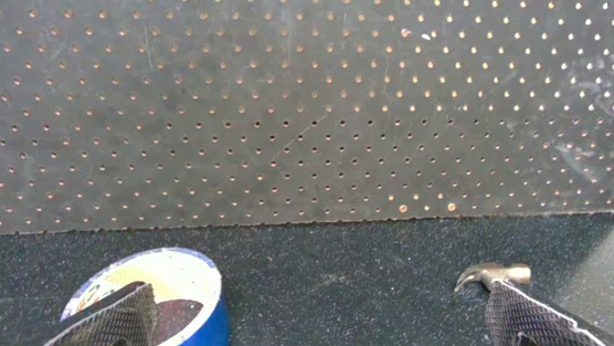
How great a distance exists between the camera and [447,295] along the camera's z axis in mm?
297

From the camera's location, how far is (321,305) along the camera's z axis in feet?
0.959

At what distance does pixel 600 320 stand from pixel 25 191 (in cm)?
52.0

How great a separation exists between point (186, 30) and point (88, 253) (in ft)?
0.750

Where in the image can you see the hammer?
(496, 274)

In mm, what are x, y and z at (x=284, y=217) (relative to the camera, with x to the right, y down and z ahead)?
(-23, 47, 383)

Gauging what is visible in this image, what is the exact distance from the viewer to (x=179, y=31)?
0.310 meters

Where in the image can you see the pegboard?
[325,105]

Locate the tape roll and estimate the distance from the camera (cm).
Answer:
(207,329), 21.8 cm

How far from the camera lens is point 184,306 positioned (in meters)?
0.288

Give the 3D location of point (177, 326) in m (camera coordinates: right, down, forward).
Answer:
(-0.098, 0.116, 0.276)

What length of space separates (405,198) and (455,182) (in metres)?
0.055

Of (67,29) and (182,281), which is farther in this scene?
(67,29)

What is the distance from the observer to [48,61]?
0.315 m

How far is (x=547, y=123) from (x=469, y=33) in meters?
0.127

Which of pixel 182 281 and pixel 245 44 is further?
pixel 245 44

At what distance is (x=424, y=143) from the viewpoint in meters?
0.356

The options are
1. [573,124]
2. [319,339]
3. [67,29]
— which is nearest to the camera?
[319,339]

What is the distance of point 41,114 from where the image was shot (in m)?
0.333

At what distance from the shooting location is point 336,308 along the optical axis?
288mm
